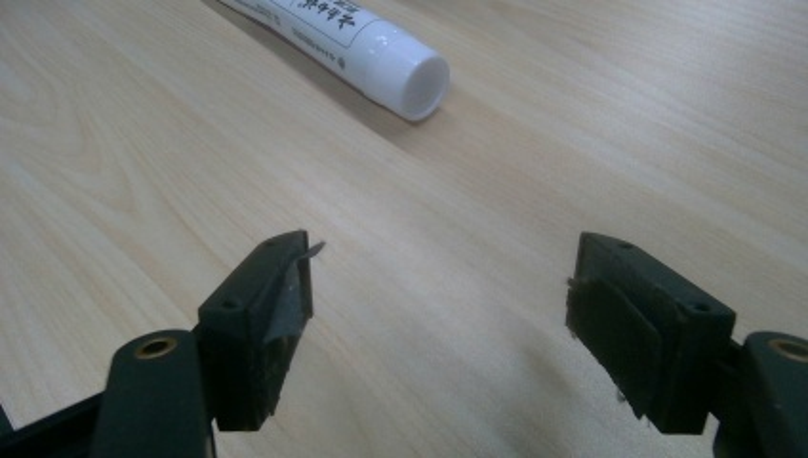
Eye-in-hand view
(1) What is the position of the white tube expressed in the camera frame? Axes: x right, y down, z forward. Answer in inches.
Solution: (-0.6, -2.8, 6.3)
